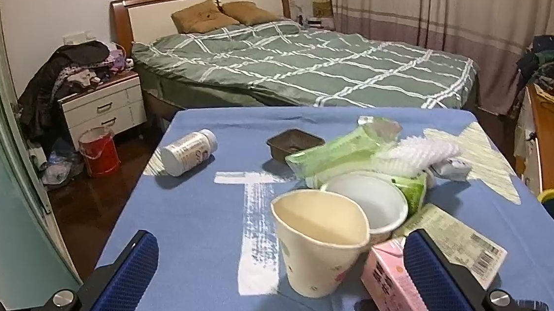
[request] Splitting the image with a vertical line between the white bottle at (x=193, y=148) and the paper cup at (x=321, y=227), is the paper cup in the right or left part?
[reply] right
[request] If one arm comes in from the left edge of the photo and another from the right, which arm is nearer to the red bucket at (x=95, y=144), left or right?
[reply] left
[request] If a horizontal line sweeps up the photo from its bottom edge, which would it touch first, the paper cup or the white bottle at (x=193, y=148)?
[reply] the paper cup
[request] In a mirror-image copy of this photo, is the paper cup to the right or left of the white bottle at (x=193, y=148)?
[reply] left
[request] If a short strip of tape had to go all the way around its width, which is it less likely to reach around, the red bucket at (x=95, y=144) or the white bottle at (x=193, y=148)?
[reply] the red bucket
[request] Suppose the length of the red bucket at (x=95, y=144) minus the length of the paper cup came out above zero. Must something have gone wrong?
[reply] no
